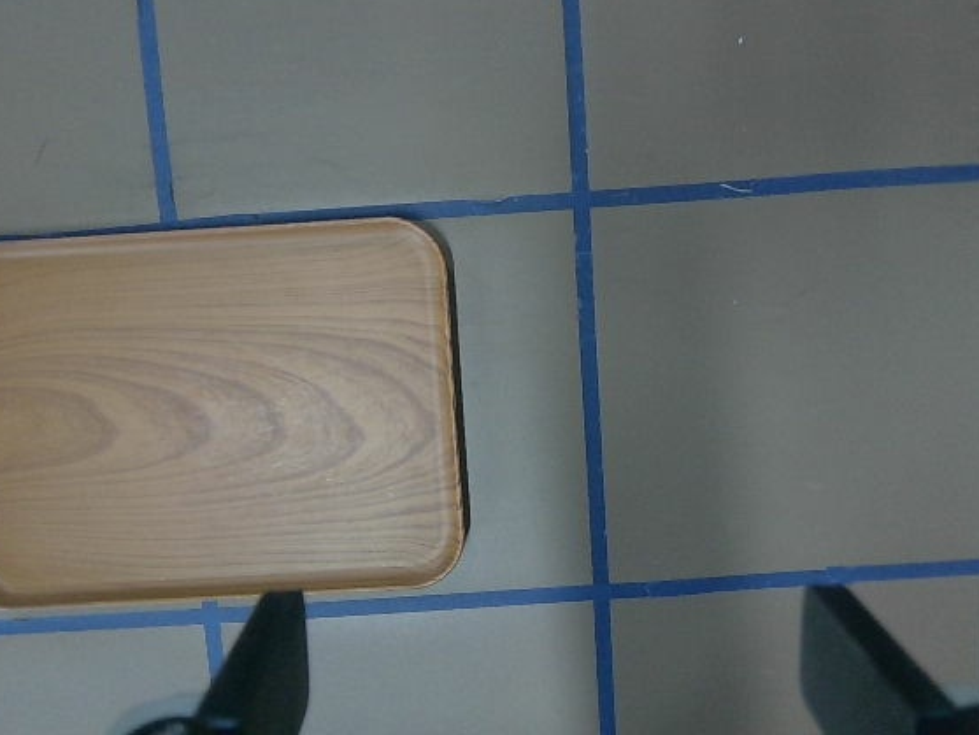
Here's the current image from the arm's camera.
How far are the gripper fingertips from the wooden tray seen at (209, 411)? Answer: Roughly 37.8 centimeters.
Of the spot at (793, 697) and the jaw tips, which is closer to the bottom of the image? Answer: The spot at (793, 697).
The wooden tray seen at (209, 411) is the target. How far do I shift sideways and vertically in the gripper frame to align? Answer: Left by 18.2 centimeters, down by 3.7 centimeters.
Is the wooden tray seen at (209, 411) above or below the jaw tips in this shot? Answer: Above.
